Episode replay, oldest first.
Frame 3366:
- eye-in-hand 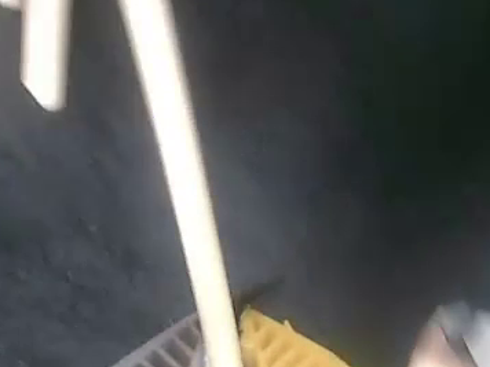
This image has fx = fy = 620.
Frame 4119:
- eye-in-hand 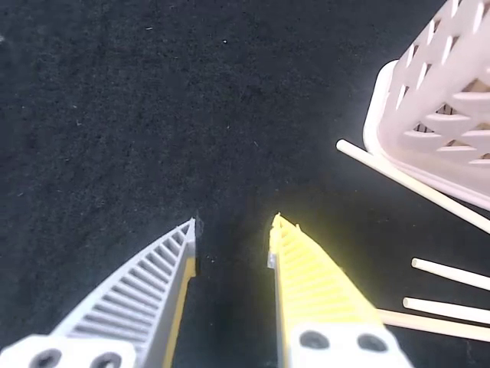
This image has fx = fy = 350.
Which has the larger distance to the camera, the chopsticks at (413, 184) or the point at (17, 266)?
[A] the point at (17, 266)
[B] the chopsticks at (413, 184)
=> [B] the chopsticks at (413, 184)
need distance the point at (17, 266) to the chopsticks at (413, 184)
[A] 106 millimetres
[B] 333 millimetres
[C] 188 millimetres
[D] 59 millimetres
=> [C] 188 millimetres
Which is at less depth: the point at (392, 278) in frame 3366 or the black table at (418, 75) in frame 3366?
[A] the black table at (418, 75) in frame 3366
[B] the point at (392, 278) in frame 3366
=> [A] the black table at (418, 75) in frame 3366
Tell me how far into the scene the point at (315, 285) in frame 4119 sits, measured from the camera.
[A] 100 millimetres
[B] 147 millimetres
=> [A] 100 millimetres
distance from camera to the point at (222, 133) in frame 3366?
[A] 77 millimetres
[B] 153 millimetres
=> [B] 153 millimetres
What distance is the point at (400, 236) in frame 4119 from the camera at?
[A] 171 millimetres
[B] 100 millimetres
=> [A] 171 millimetres
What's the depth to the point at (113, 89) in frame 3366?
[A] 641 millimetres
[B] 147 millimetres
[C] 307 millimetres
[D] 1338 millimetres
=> [B] 147 millimetres
